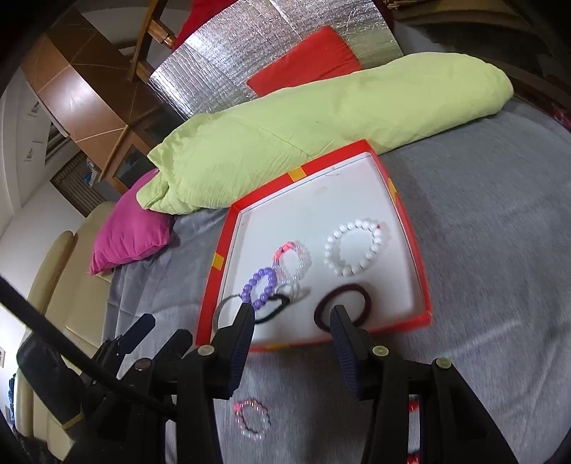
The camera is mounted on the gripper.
Looking from the camera, how much further away is pixel column 275, row 189 than pixel column 366, row 269? 6.6 inches
How far does pixel column 359, row 414 lie from the point of view of this shot? 5.1 inches
how much farther is pixel column 335, row 102 compared to pixel column 440, row 339 5.8 inches
Which object lies further away from the lens, pixel column 238, row 276 or pixel column 243, row 431? pixel column 238, row 276
Kindly provide the distance between pixel column 243, row 431 and pixel column 335, row 102. 17.5 inches
